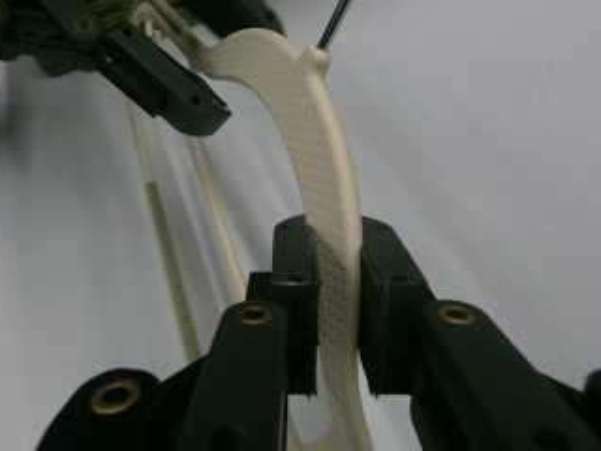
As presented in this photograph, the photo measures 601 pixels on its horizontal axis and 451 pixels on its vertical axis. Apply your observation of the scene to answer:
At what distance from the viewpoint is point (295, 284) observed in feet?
0.244

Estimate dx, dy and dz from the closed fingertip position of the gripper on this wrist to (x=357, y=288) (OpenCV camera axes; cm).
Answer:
(0.5, 0.7, -2.4)

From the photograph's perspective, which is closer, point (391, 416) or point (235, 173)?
point (391, 416)

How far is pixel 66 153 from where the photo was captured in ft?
0.823

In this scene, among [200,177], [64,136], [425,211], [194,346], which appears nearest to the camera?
[194,346]

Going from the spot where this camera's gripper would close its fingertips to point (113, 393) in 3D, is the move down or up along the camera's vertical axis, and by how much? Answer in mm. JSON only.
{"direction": "down", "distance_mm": 17}

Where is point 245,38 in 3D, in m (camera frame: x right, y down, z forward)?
(-0.015, -0.050, 0.108)

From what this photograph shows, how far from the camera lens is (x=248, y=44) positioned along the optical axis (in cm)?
10.6

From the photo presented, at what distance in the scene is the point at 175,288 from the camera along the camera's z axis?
192 millimetres

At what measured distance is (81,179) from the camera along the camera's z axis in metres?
0.238

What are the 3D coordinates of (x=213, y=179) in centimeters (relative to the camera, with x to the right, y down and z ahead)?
(-4.9, -2.6, 22.6)

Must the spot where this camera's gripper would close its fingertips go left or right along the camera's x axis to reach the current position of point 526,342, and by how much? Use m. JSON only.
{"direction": "right", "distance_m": 0.083}

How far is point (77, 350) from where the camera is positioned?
0.181 m

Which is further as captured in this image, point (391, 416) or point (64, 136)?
point (64, 136)

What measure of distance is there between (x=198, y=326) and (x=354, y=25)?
0.755 feet

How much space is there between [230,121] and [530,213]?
0.172m

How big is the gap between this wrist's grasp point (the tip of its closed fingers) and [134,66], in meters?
0.083

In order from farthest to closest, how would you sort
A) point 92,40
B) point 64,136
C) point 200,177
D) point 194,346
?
1. point 64,136
2. point 200,177
3. point 194,346
4. point 92,40

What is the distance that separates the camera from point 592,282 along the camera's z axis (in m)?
0.173

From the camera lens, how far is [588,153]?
209 mm

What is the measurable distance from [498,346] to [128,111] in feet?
0.869

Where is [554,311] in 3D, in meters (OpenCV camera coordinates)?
(0.105, 0.035, 0.169)

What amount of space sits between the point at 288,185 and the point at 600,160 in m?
0.158

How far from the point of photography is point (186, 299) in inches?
7.43

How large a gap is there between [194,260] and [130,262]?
33mm

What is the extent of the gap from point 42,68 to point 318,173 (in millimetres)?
310

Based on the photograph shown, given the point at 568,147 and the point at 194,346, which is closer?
the point at 194,346
